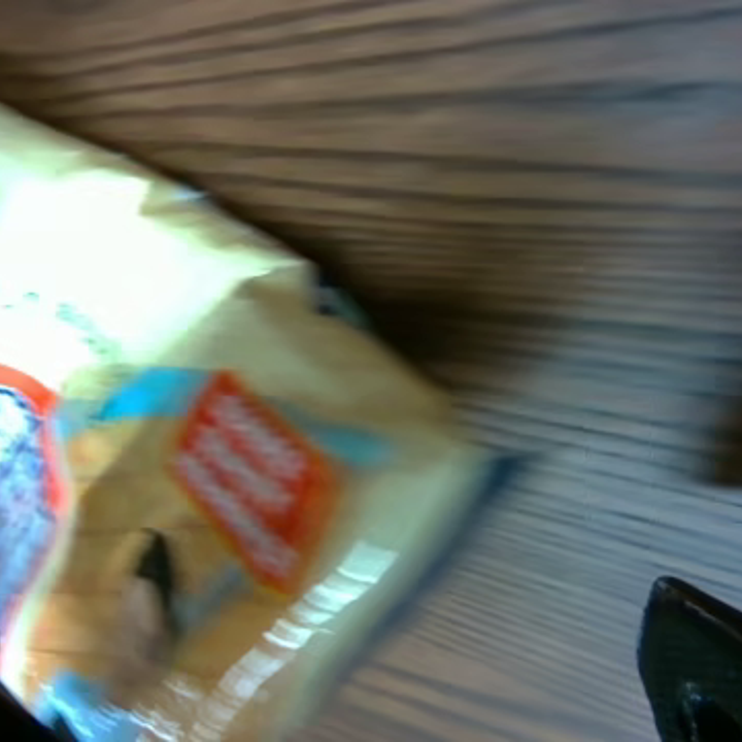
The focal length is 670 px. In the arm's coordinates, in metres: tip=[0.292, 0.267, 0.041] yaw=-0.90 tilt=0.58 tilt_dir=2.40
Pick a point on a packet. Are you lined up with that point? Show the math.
Packet: at (157, 450)
Spot straight below the gripper: (349, 568)
Error right in the image ~ -0.040 m
Error up in the image ~ 0.005 m
Image right, in the arm's axes = (cos(yaw), sin(yaw)) = (cos(-0.90), sin(-0.90)) = (0.622, -0.783)
Image up, in the arm's axes = (-sin(yaw), cos(yaw)) = (0.783, 0.622)
Move = error right * image right + error up * image up = -0.040 * (0.622, -0.783) + 0.005 * (0.783, 0.622) = (-0.021, 0.034) m
Target = tip + move = (0.292, 0.267) + (-0.021, 0.034) = (0.271, 0.301) m
Distance to move = sqrt((-0.021)**2 + 0.034**2) = 0.040 m
Lined up (within 0.02 m)? 0.040 >= 0.02, so no
